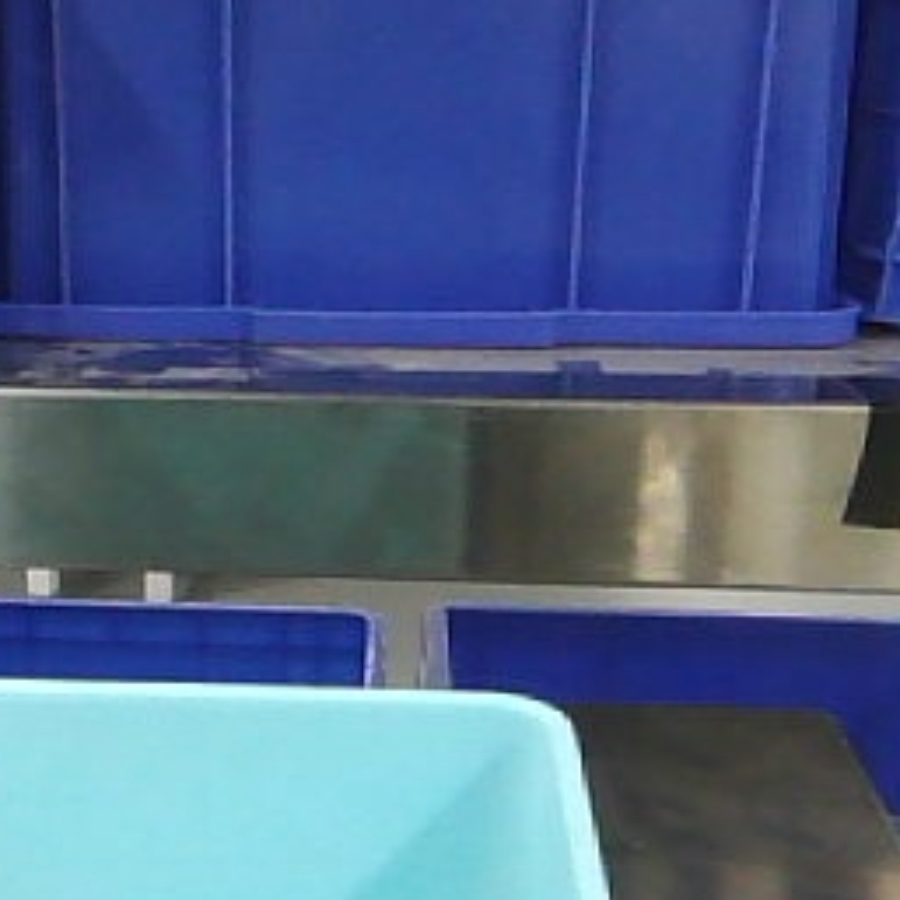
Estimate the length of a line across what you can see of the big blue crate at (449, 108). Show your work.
Physical span: about 32.4 cm
Endpoints: (8, 108), (842, 108)
Span in the image = 842 - 8 = 834 px
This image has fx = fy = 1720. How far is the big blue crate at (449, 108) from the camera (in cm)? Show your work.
Distance = focal length * physical span / span in the image = 1720 * 32.4 / 834 = 66.8 cm
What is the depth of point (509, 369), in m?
0.610
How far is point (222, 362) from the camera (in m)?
0.608
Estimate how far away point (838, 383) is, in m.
0.532
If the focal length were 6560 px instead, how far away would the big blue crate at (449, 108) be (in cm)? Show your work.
Distance = focal length * physical span / span in the image = 6560 * 32.4 / 834 = 254.8 cm
